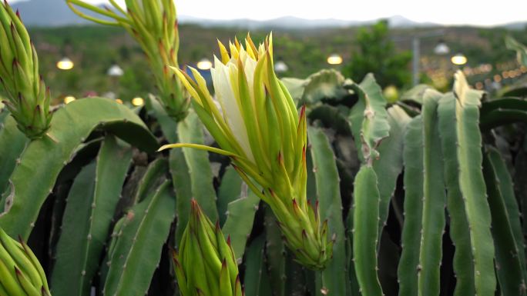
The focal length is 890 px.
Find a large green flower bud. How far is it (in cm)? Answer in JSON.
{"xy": [263, 140], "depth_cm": 92.7}
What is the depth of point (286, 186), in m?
0.96
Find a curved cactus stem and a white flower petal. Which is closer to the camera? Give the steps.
Curved cactus stem: at (390, 161), depth ≈ 123.9 cm
White flower petal: at (230, 104), depth ≈ 92.5 cm
Compare the depths: 92.5 < 123.9
Closer: white flower petal
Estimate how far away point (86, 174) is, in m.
1.24
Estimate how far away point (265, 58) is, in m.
0.89
